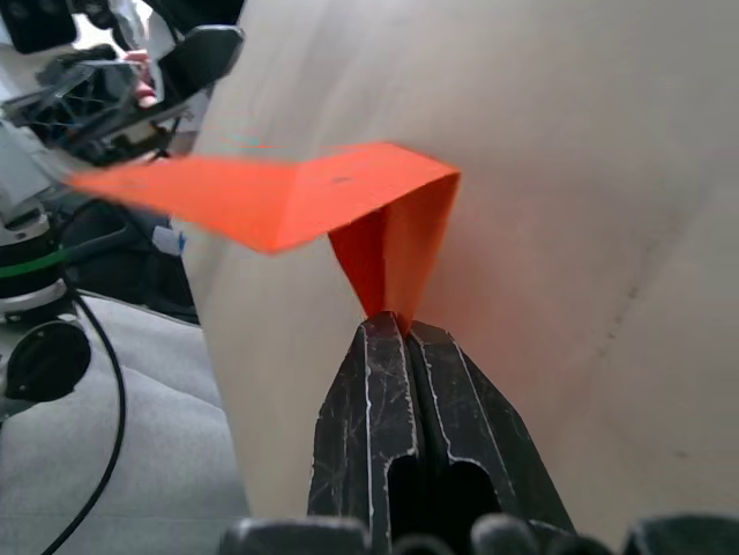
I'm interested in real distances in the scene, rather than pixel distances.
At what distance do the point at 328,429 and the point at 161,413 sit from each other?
376 mm

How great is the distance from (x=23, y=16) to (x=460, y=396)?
0.906ft

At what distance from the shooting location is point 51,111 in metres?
0.24

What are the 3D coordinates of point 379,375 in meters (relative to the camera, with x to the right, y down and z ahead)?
(0.001, 0.016, 0.069)

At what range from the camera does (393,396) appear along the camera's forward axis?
6.5cm

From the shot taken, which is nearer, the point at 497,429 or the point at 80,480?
the point at 497,429

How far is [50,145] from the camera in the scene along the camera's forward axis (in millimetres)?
248

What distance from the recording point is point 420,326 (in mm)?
84

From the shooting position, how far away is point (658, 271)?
10.2cm

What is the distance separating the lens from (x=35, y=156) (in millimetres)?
249

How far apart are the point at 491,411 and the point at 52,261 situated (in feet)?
1.21

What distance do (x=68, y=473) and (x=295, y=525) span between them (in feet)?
1.22

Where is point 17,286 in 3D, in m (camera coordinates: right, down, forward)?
(-0.254, 0.009, 0.319)

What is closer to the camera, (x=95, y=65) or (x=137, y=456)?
(x=95, y=65)

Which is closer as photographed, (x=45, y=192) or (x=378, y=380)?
(x=378, y=380)

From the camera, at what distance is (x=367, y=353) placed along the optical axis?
0.243 feet

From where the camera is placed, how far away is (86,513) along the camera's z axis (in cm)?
31.3

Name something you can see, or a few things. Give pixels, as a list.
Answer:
- paper (348, 202)
